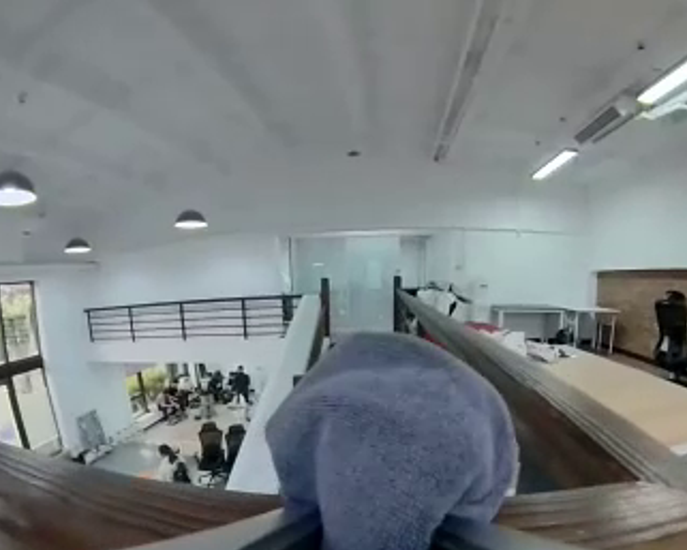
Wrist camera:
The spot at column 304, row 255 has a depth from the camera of 27ft.
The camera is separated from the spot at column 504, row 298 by 19ft.
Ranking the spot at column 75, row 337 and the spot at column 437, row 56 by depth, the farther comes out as the spot at column 75, row 337.
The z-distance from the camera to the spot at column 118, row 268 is 24ft.
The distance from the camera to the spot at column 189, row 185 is 22ft.
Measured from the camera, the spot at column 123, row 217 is 23ft away.
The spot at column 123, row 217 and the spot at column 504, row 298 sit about 27ft from each other.
